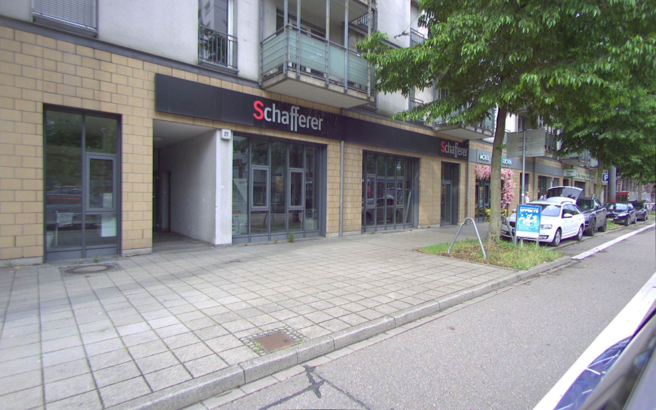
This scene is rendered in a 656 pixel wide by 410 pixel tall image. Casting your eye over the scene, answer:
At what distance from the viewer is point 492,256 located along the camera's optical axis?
835cm

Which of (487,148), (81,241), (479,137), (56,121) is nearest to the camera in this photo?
(56,121)

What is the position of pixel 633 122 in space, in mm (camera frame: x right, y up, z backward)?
(15760, 3842, -17250)

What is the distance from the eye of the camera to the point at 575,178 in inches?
1151

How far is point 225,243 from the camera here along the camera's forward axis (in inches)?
350

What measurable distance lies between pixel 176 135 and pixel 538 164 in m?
23.6

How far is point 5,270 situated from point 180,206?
513cm

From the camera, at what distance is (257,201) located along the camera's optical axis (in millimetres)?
12010

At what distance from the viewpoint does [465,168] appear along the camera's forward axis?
55.7 ft

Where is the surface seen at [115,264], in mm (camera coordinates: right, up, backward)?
(-3969, -1167, -6466)

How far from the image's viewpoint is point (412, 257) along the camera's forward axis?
793 centimetres

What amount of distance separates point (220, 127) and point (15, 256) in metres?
4.78

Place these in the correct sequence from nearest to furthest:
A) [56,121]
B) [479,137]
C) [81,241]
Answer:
[56,121]
[81,241]
[479,137]

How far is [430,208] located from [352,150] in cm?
533

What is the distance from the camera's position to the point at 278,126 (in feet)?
31.6

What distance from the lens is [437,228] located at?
47.4 feet

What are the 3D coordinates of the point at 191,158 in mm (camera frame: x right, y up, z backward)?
(-3946, 1214, -10110)

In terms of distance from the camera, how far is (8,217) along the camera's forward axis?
6.13 metres

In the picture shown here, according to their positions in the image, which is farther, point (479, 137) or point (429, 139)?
point (479, 137)

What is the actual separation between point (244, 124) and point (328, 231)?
4.27 metres

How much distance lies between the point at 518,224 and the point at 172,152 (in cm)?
1105

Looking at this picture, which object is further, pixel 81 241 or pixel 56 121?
pixel 81 241

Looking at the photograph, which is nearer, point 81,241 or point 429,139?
point 81,241
